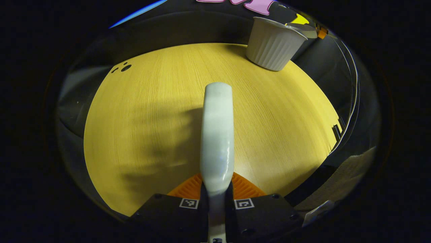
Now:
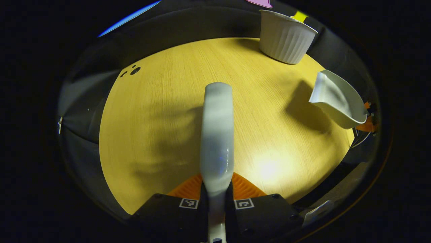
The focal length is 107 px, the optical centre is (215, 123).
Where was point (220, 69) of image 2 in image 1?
[205, 72]
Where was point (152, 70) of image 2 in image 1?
[142, 68]
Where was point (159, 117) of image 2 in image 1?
[143, 113]
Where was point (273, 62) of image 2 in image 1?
[256, 68]
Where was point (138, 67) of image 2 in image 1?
[129, 65]
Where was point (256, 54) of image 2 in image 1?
[241, 60]
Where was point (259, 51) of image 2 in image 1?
[245, 57]
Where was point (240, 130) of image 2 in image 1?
hidden
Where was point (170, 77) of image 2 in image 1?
[157, 76]
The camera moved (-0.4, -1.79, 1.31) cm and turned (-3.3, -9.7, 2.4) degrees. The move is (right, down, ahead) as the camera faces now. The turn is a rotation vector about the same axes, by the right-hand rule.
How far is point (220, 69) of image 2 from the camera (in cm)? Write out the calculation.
In image 1: (205, 72)
Lens distortion: too large to triangulate
Estimated depth ≈ 26.5 cm
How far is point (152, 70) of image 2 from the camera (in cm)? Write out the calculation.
In image 1: (142, 68)
Lens distortion: too large to triangulate
Estimated depth ≈ 29.5 cm
